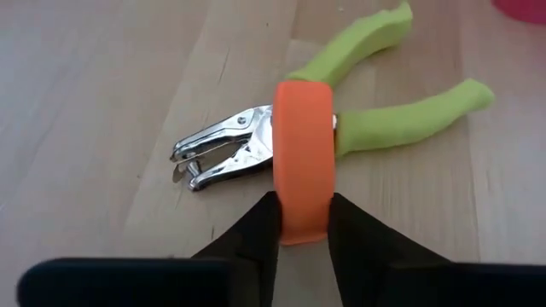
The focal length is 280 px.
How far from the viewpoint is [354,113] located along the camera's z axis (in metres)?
0.109

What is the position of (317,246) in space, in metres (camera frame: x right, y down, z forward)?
(0.016, 0.035, 0.106)

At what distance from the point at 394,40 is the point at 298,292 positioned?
0.423ft

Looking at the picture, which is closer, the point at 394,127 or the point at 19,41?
the point at 394,127

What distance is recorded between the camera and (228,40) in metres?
0.143

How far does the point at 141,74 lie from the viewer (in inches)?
5.19

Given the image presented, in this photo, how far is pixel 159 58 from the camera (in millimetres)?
136

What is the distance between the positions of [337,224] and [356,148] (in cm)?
4.0

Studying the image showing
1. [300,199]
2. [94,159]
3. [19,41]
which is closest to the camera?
[300,199]

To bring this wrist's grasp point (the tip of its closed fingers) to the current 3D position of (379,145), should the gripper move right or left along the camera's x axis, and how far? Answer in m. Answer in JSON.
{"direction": "right", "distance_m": 0.033}

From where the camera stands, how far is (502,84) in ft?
0.466

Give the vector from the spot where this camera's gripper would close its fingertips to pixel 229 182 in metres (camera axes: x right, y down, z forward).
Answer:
(-0.029, -0.008, 0.005)

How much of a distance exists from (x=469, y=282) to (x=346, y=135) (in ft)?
0.248

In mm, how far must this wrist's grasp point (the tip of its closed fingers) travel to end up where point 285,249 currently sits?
18

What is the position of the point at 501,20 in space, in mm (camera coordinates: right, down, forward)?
(132, -79, 160)

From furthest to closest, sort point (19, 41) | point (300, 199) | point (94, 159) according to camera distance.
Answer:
1. point (19, 41)
2. point (94, 159)
3. point (300, 199)

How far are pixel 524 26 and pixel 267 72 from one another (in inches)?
6.07

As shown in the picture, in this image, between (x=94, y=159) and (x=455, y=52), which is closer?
(x=94, y=159)

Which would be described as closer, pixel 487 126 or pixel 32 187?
pixel 32 187

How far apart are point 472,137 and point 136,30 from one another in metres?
0.174

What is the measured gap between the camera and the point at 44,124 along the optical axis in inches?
4.69

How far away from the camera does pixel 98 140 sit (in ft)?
0.387

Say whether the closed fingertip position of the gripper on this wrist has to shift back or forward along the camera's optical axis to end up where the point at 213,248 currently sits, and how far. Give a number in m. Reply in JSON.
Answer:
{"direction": "back", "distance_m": 0.047}

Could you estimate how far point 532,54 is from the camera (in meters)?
0.151

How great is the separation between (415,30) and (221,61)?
10.9 centimetres

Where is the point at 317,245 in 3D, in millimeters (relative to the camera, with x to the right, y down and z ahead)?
(16, 34, 106)

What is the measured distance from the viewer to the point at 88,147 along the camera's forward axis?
11.6 cm
